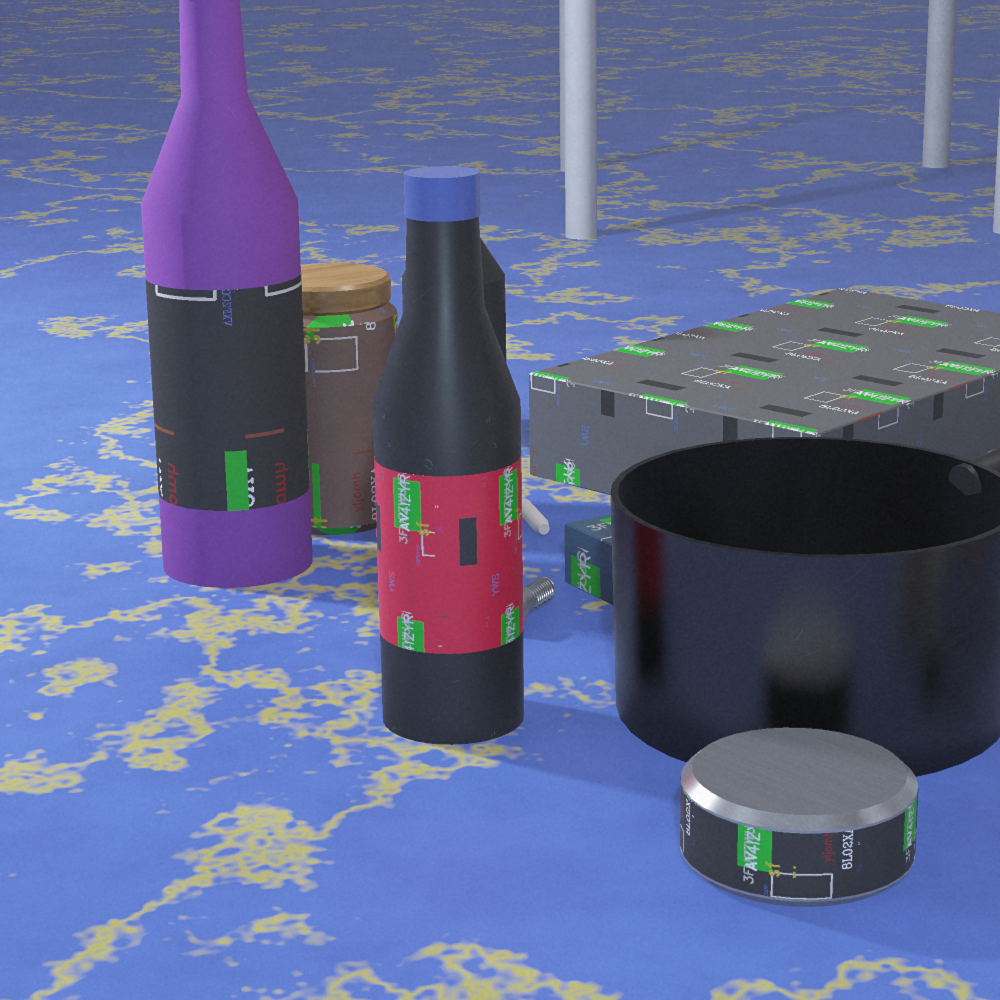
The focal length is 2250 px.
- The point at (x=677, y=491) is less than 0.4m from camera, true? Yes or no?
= no
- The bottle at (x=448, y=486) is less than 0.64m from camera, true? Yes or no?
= no
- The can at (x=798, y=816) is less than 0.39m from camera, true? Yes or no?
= no
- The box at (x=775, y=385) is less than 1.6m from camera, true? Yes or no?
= yes
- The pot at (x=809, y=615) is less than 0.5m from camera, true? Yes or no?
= no
